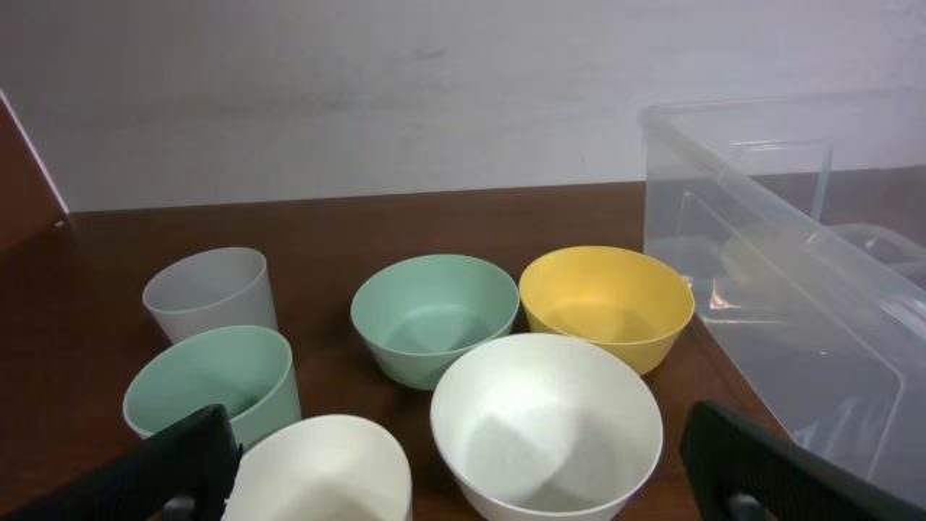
Q1. Determine the axial distance between the fingertips and the white cup at 188,294. Report lengths in inches.
A1. 8.4 in

Q2. Where's the white cup at 188,294 relative to the claw, left or right?
A2. Left

Q3. remaining gripper advance to the yellow bowl at 605,297 in inches?
A3. 10.5 in

Q4. how far is the teal bowl at 439,303 in front of gripper along the direction its pointing
Report lengths in inches.
A4. 10.5 in

Q5. How far left/right must the TCP travel to sit in line with the yellow bowl at 605,297 in inches?
A5. Right: 4.6 in

Q6. Left or right of the claw is the teal bowl at 439,303?
A6. Left

